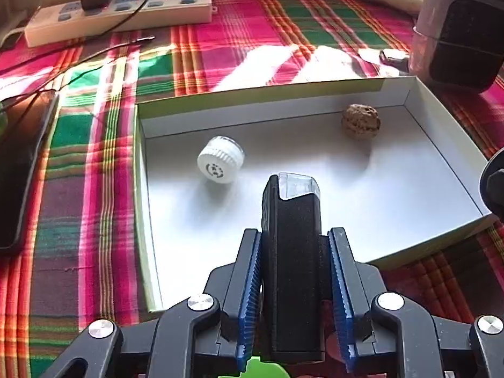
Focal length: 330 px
Is the width of the walnut under 1 cm? Return a boolean. false
The walnut is the target. Which way does the power strip have to move in the image to reach it, right or left? right
Looking at the picture, is the walnut down or up from the power strip? Just say which. down
